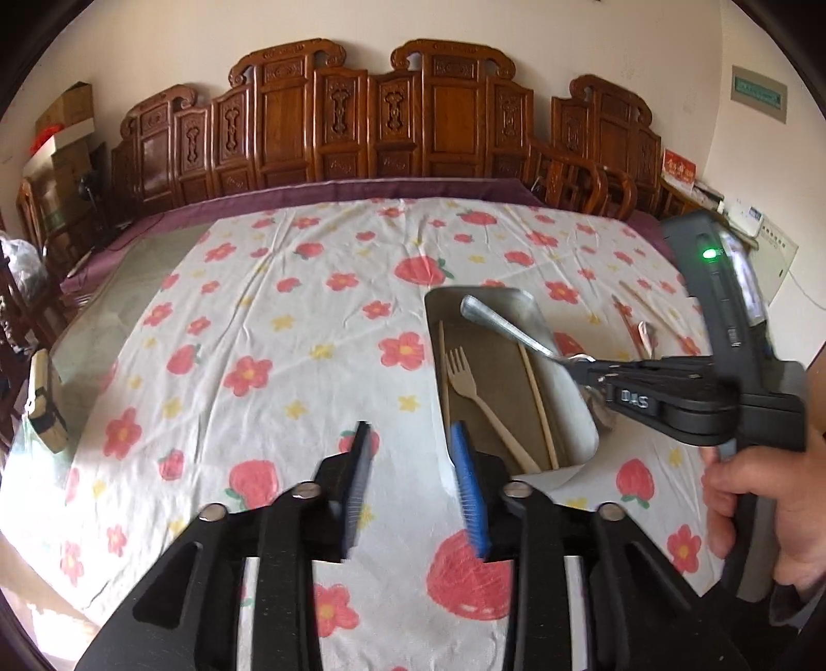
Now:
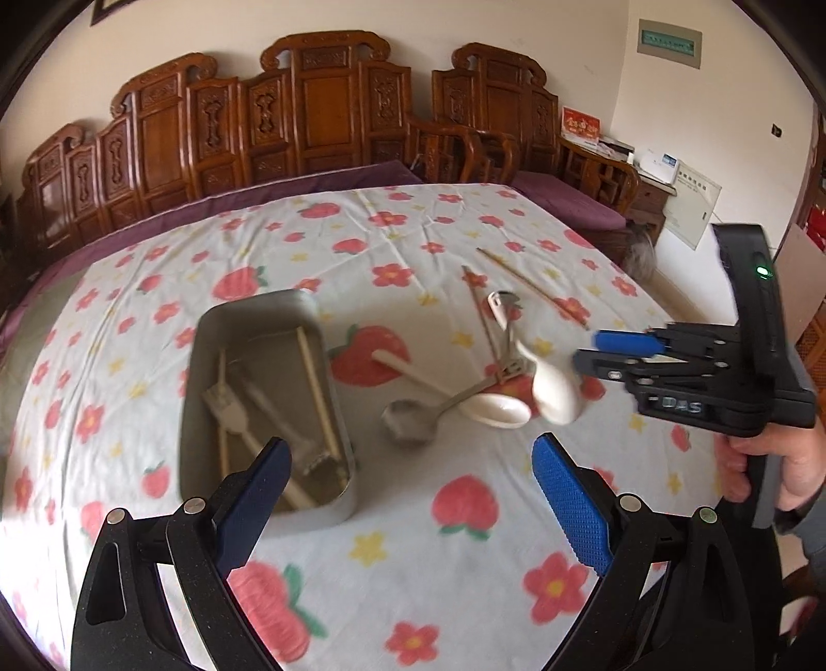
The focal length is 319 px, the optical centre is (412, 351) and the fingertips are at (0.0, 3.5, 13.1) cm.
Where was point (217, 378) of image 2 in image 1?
[440, 351]
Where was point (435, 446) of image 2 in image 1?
[615, 434]
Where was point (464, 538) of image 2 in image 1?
[636, 505]
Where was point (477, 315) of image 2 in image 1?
[630, 339]
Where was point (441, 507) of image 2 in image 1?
[622, 480]
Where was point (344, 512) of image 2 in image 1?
[564, 478]
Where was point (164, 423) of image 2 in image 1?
[365, 388]
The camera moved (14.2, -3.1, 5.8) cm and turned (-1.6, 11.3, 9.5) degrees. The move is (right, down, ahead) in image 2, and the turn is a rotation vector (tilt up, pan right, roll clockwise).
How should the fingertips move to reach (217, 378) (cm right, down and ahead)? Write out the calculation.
In image 1: (440, 351)
Lens distortion: too large to triangulate
Estimated depth: about 26.4 cm
Right of the camera: about -18.7 cm
Down from the camera: about 2.6 cm
From the fingertips = (right, down, depth) - fingertips = (-18.7, 2.6, 26.4) - (0.0, 3.5, 13.1) = (-18.7, -0.9, 13.3) cm
Between the fingers? no
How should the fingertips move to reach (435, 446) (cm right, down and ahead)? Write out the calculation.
In image 1: (615, 434)
Lens distortion: too large to triangulate
Estimated depth: about 24.8 cm
Right of the camera: about 1.9 cm
Down from the camera: about 7.6 cm
From the fingertips = (right, down, depth) - fingertips = (1.9, 7.6, 24.8) - (0.0, 3.5, 13.1) = (1.9, 4.1, 11.7) cm
Between the fingers? no
